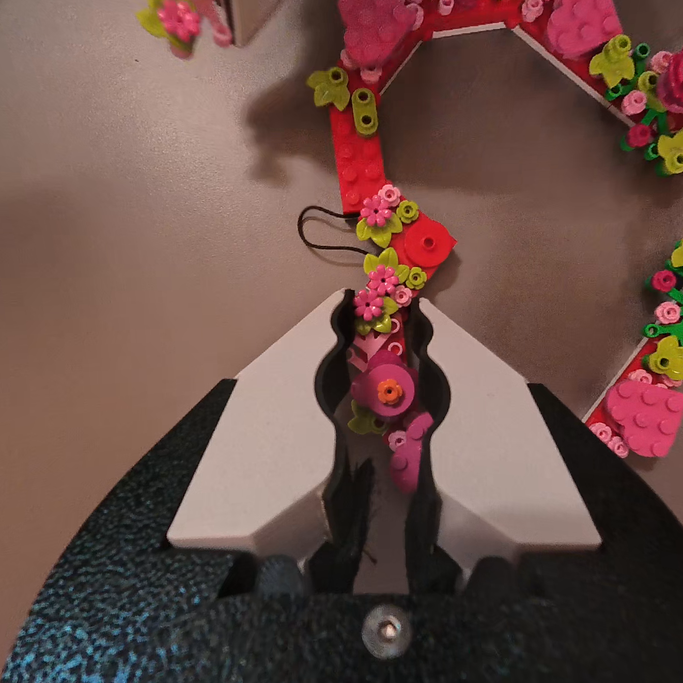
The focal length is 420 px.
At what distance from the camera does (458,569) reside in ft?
0.472

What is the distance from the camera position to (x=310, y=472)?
74 mm

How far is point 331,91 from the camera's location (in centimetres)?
14.1

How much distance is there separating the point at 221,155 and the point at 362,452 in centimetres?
12.1

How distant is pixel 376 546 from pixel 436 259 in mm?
107

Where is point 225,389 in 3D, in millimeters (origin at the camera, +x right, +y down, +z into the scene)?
(-25, 11, 95)

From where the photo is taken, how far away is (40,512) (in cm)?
16.1

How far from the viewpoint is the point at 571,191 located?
15.0 centimetres

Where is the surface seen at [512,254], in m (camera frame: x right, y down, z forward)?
(0.066, -0.032, 0.151)

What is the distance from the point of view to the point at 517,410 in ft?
0.275

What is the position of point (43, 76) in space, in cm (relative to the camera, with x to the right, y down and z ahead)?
(-10.5, -9.5, 16.2)

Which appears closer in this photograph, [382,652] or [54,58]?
[382,652]

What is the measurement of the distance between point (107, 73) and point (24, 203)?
56 millimetres

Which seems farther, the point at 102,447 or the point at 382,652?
the point at 102,447

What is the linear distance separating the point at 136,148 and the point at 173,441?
0.409ft

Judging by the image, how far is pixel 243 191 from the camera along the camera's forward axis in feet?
0.517

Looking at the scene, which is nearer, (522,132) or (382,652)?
(382,652)

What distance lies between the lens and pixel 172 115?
15.9 cm

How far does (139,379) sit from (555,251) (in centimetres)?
16.1

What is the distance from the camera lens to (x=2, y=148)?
0.163 meters

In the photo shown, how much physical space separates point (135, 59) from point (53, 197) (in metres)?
0.058
